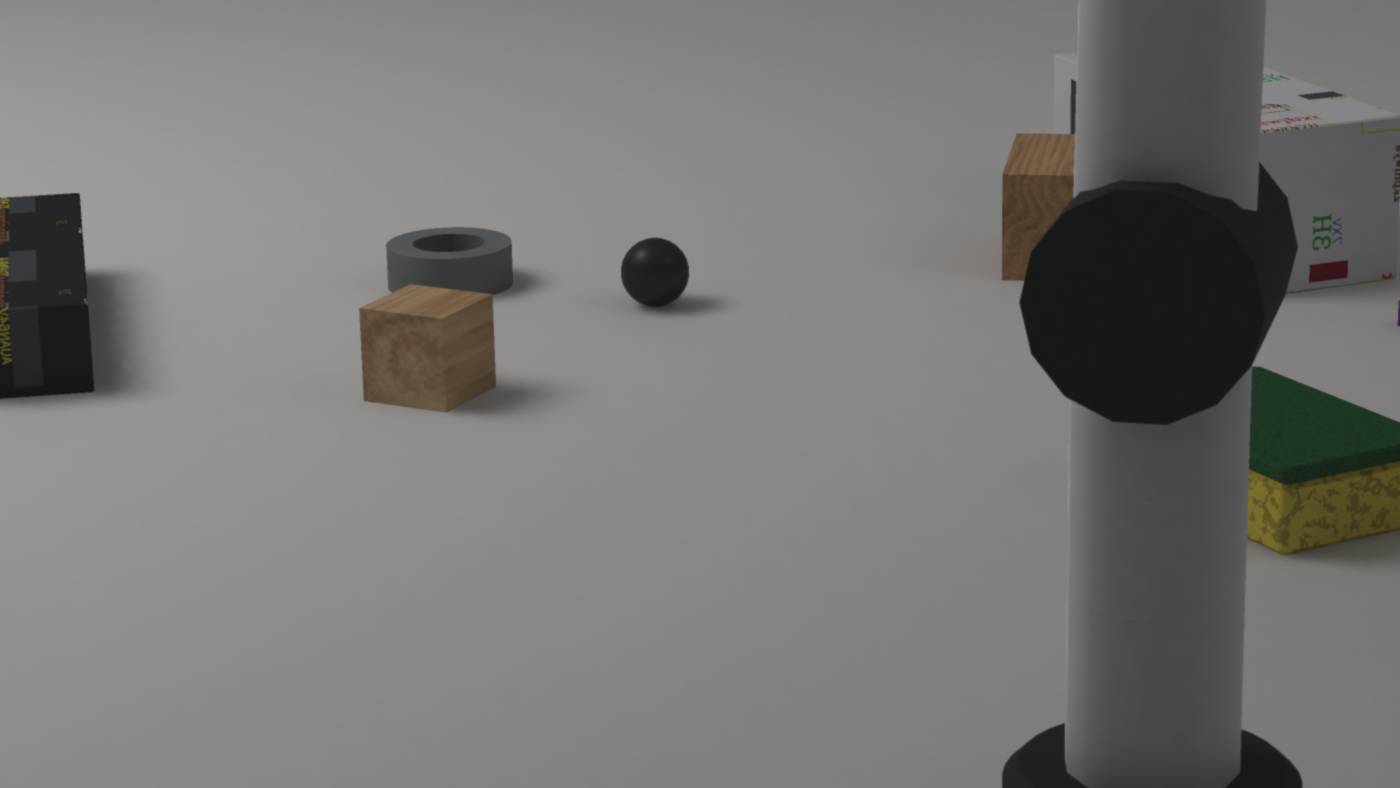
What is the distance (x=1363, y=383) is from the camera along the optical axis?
1.348m

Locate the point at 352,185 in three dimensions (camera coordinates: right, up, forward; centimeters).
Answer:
(-17.2, 10.3, 169.7)

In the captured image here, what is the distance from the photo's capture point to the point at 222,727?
103.6cm

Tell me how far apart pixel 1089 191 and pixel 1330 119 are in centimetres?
64.5

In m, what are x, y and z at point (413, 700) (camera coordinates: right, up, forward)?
(-0.088, -0.094, 1.054)

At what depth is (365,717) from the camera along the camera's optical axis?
1042 millimetres

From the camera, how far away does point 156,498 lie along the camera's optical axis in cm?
124.3

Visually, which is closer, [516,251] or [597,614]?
[597,614]

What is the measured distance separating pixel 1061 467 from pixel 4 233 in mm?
489

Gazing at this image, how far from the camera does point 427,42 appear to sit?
2.038m

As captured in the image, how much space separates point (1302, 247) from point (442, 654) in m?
0.531

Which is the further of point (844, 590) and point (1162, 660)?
point (844, 590)

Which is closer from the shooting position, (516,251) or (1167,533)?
(1167,533)

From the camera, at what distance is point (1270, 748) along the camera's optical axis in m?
0.918

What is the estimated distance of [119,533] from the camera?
1.207 m

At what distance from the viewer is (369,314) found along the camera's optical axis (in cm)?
133.9

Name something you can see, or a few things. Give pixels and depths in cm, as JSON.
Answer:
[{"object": "block", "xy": [1033, 195], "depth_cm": 149.1}, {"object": "cube", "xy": [427, 348], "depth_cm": 133.1}]
